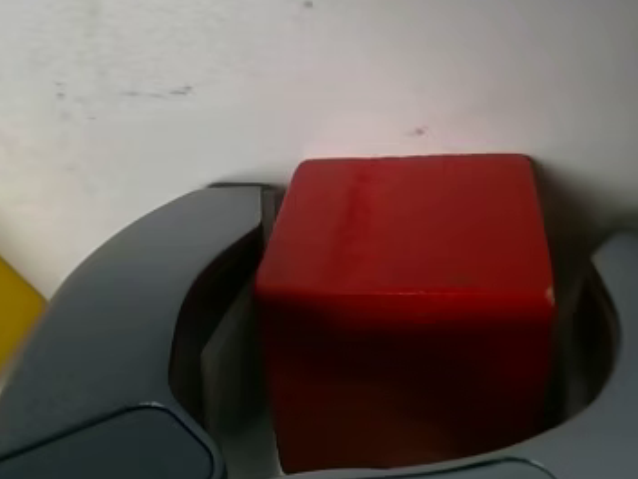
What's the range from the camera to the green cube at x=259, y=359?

no green cube in view

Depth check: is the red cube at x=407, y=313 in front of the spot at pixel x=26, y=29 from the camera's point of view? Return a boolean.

true

